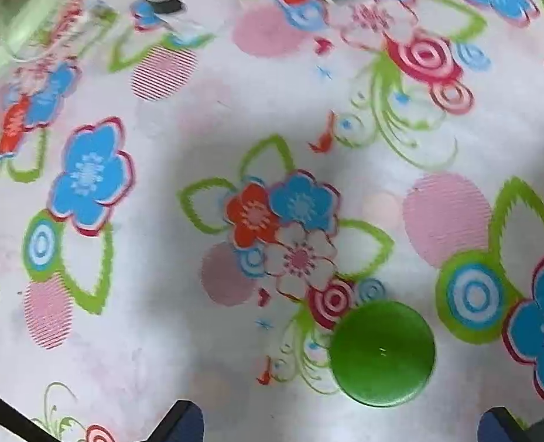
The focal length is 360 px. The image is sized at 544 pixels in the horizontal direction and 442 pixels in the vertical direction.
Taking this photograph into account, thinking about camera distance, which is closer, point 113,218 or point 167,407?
point 167,407

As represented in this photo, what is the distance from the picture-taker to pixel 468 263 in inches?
7.40

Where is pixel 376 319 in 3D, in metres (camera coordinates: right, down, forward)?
(0.045, 0.042, 0.148)

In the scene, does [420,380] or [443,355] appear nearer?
[420,380]

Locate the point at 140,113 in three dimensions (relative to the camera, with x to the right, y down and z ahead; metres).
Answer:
(-0.100, -0.084, 0.253)

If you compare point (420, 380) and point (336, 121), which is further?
point (336, 121)

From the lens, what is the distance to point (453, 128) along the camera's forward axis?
20.8 centimetres

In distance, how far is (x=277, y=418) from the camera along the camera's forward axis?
0.188 m

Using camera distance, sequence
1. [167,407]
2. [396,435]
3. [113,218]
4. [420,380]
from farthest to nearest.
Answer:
[113,218] → [167,407] → [396,435] → [420,380]

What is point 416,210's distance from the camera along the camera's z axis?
201mm

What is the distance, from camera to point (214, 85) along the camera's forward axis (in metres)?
0.246

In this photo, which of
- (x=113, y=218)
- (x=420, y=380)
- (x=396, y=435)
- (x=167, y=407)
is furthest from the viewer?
(x=113, y=218)

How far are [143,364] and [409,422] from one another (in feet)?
0.562

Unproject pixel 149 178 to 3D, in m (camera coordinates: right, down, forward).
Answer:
(-0.085, -0.032, 0.238)

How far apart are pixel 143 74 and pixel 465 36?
0.810ft

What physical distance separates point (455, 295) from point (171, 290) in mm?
173

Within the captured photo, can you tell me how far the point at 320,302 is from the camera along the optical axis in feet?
0.652

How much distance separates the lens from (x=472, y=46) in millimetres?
221

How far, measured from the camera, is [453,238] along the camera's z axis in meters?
0.193

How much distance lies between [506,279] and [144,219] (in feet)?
0.766

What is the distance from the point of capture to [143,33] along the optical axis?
0.277m

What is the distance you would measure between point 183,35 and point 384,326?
0.259 meters

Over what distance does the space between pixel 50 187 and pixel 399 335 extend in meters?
0.280
